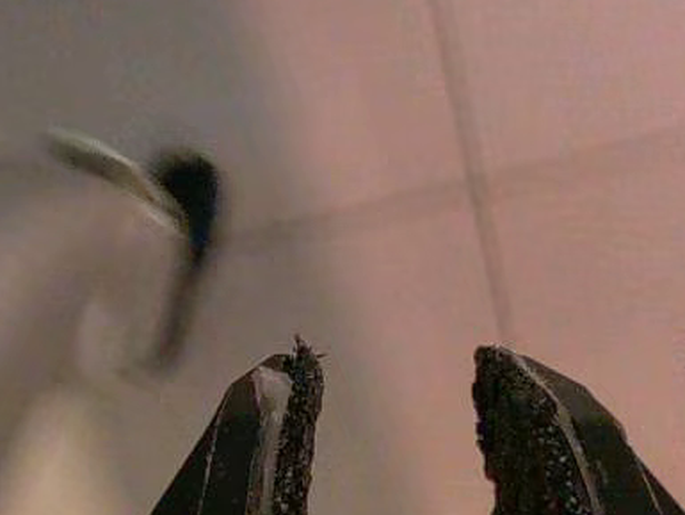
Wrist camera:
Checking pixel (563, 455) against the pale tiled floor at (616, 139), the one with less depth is pixel (563, 455).
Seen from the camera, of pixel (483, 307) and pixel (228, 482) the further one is pixel (483, 307).
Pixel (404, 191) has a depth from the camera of 26 in.
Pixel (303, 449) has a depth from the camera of 3 in.
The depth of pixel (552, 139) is 26 in.
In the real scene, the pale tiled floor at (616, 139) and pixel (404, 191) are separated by 8 in, point to point.
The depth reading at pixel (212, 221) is 25 in.
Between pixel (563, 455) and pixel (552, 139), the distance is 25 in.
